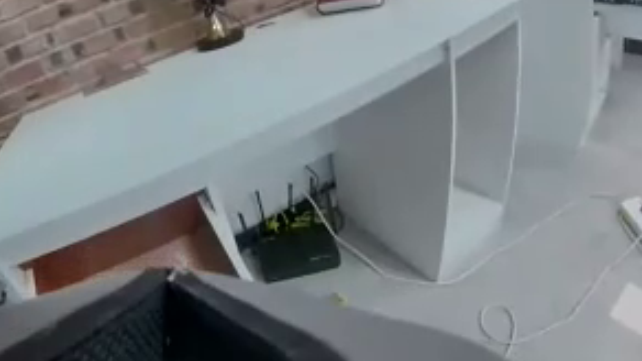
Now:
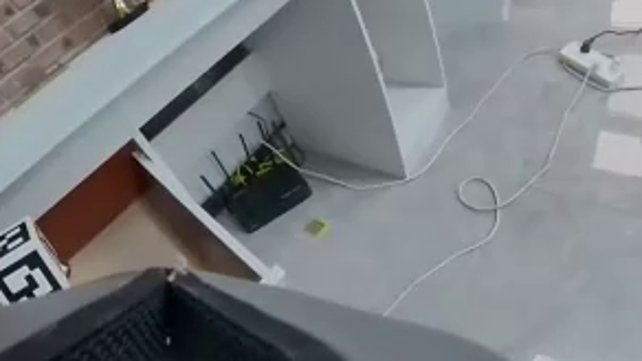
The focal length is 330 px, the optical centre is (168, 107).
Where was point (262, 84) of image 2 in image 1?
[329, 143]
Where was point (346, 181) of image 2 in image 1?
[377, 265]
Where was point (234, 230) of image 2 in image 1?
[255, 274]
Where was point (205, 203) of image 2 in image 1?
[233, 238]
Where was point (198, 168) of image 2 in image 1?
[239, 204]
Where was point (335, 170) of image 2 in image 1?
[369, 250]
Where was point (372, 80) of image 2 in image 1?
[442, 179]
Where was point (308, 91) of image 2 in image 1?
[373, 166]
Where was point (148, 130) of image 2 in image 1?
hidden
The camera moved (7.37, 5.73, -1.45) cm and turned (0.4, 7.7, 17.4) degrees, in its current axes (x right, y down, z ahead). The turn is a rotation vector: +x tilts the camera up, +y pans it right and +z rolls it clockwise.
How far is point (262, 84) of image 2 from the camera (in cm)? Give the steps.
Same point in image 1: (329, 143)
Lens distortion: too large to triangulate
Estimated depth ≈ 107.2 cm
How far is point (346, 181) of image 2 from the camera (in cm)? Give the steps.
Same point in image 1: (377, 265)
Lens distortion: too large to triangulate
Estimated depth ≈ 94.3 cm
